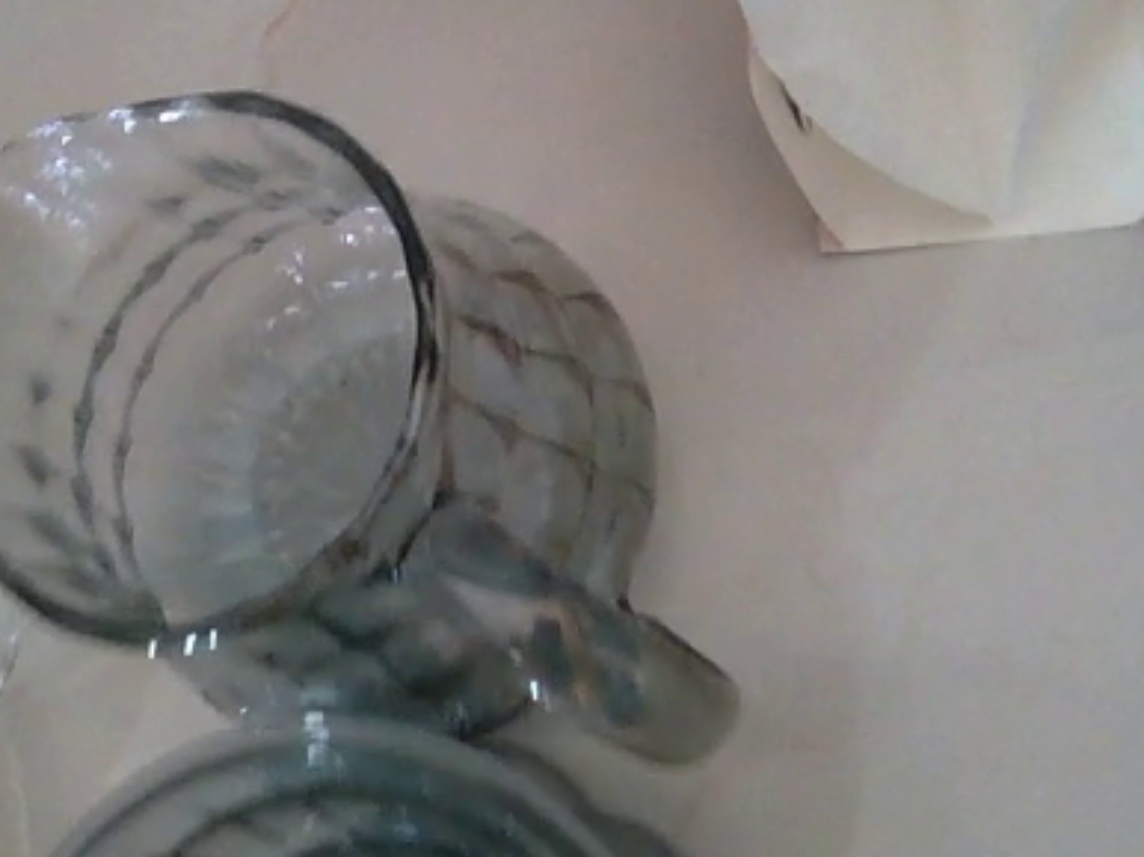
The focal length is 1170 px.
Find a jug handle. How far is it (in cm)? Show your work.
Position in the image: (606, 665)
Edges: (534, 698), (597, 597)
Apparent size = √((597 − 534)² + (698 − 597)²) = 119 px
True size ≈ 1.5 cm
Distance from the camera = focal length × true size / apparent size = 1170 × 1.5 / 119 = 14.7 cm
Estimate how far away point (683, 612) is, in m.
0.225
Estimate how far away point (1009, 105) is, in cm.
19.3
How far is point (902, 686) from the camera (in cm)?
21.2
